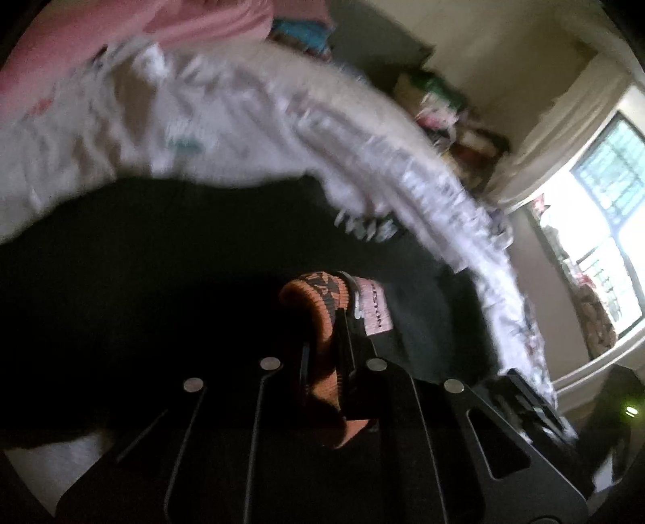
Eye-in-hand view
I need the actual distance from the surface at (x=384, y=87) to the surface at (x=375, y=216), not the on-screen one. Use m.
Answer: ~1.827 m.
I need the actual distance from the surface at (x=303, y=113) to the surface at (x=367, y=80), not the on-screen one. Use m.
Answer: ~1.451 m.
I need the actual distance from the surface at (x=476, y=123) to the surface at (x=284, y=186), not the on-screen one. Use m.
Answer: ~1.912 m.
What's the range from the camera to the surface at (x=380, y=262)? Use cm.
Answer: ~24.3 cm.
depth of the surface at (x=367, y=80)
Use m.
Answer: ~1.418 m.
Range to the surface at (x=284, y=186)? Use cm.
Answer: ~21.8 cm.
